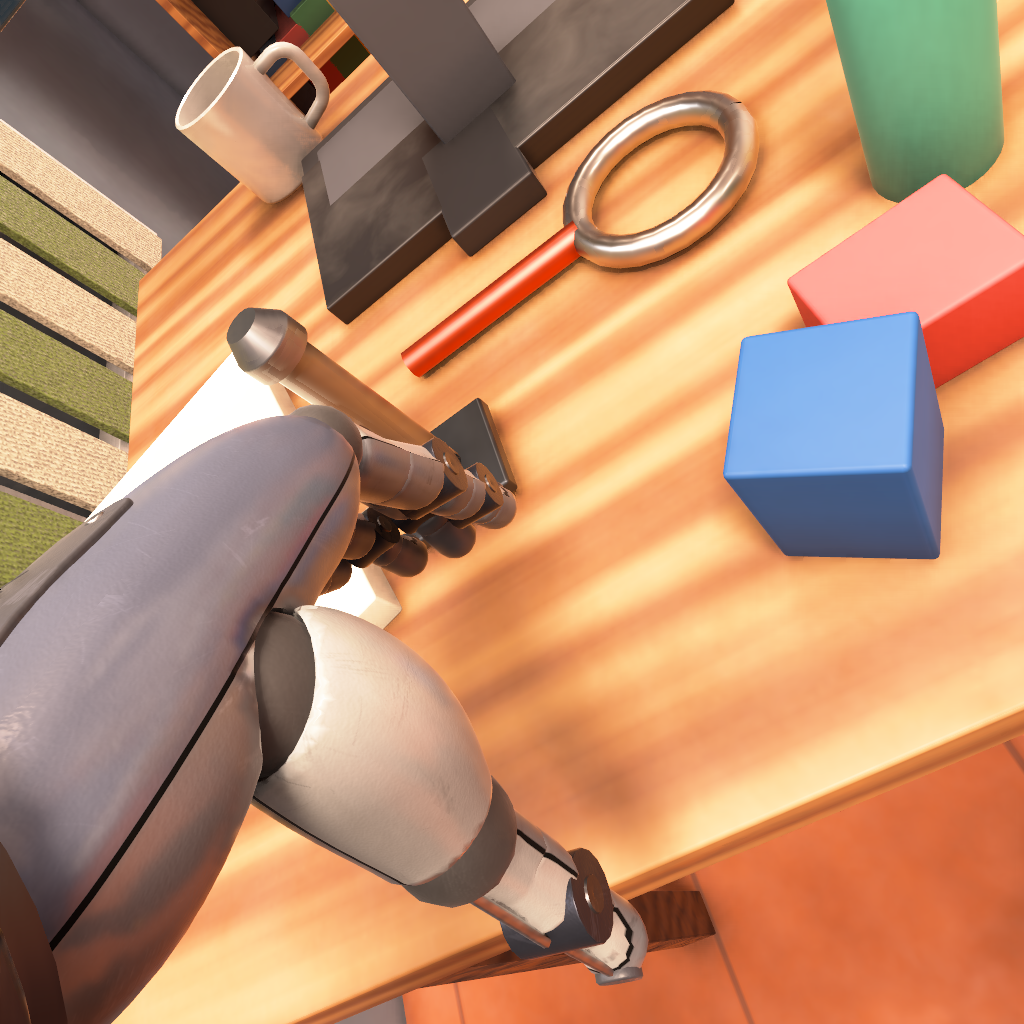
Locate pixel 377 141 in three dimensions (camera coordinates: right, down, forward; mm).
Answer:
(-100, -274, 539)

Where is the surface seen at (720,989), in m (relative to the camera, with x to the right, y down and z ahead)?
(0.249, 0.569, 0.867)

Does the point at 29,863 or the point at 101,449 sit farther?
the point at 101,449

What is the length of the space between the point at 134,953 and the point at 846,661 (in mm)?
227

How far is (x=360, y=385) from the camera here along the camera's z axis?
0.31m

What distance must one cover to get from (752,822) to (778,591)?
7.9 cm

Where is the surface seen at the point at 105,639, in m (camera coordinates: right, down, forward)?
(-0.044, 0.014, 0.079)

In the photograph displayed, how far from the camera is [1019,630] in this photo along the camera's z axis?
219mm

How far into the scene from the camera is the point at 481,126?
18.33 inches

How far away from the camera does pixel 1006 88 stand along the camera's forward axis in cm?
29.2

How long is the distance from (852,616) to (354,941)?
0.785ft

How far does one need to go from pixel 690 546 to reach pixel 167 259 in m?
0.68

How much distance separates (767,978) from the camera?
0.85 meters

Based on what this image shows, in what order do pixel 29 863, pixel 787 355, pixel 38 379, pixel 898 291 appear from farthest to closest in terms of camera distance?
pixel 38 379, pixel 898 291, pixel 787 355, pixel 29 863

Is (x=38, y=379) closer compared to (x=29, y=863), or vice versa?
(x=29, y=863)

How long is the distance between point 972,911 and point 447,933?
0.75m

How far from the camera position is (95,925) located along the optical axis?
0.07 meters

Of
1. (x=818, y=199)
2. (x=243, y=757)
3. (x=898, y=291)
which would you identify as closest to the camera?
(x=243, y=757)

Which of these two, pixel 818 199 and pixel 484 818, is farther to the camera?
pixel 818 199

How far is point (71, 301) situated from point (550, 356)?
114.4 centimetres

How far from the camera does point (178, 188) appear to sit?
1.91 m

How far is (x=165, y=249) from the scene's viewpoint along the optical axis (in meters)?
1.69

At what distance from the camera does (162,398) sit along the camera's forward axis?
61.9 cm
